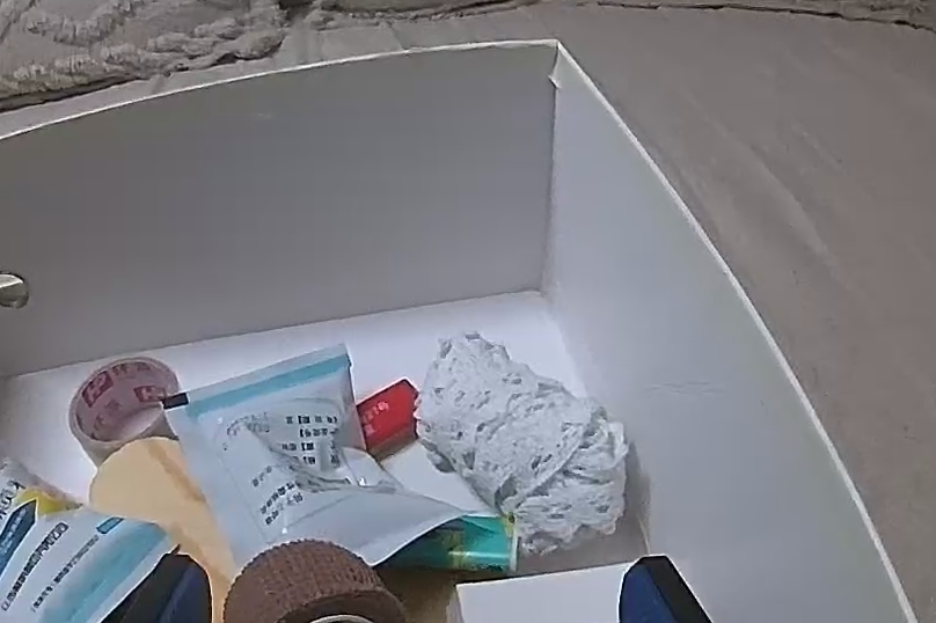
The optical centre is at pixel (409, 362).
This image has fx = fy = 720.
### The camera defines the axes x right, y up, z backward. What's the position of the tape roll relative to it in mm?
[-108, -5, -244]

